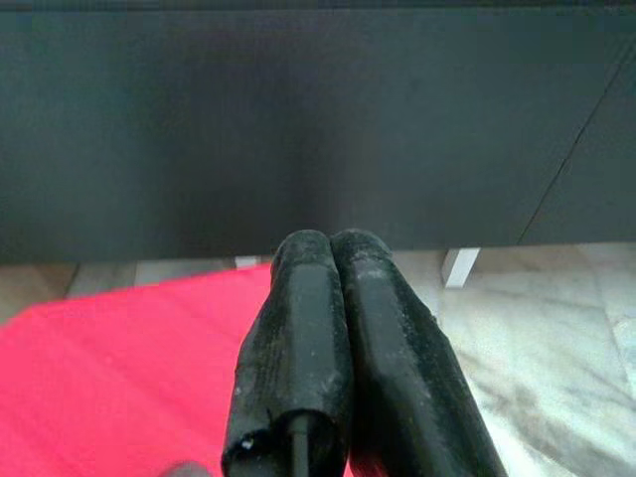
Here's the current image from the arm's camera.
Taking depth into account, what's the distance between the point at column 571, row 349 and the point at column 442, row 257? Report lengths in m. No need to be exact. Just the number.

0.29

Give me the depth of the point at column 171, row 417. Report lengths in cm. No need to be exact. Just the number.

19

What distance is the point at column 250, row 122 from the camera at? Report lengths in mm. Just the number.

402

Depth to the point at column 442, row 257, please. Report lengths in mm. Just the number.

864

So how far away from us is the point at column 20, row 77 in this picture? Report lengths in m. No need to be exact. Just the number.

0.35

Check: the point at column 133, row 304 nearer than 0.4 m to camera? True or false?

true

